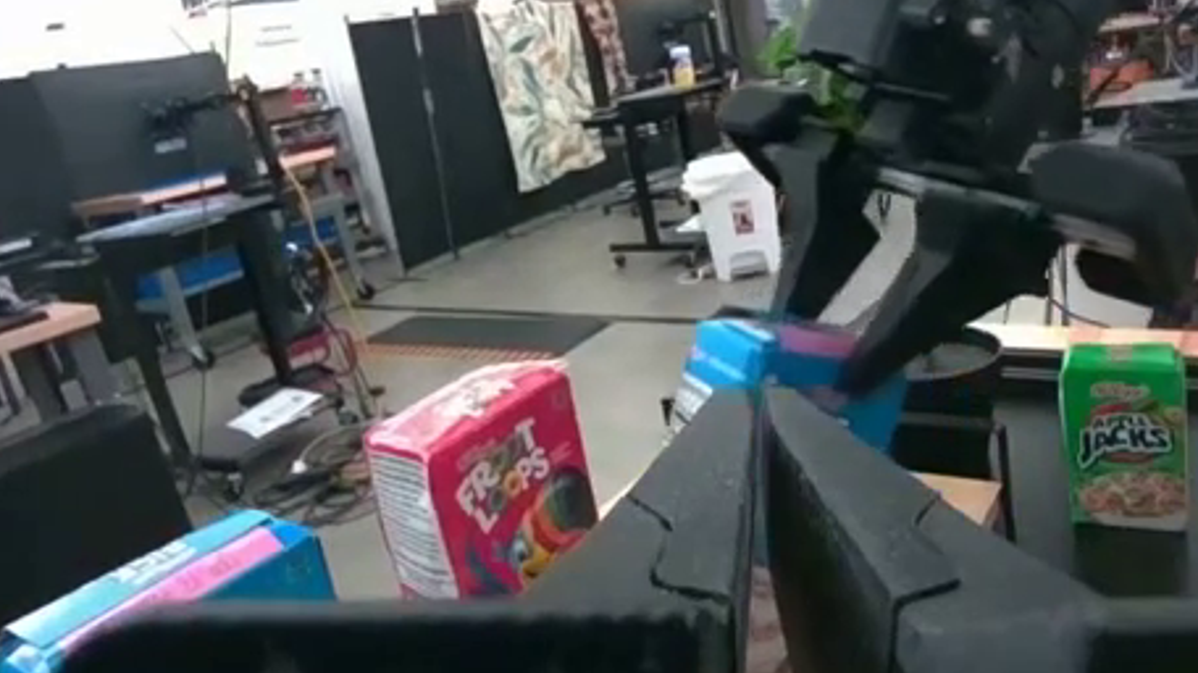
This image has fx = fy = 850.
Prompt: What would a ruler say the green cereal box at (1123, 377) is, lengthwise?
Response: 12.9 centimetres.

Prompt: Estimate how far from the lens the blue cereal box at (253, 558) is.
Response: 23.5 centimetres.

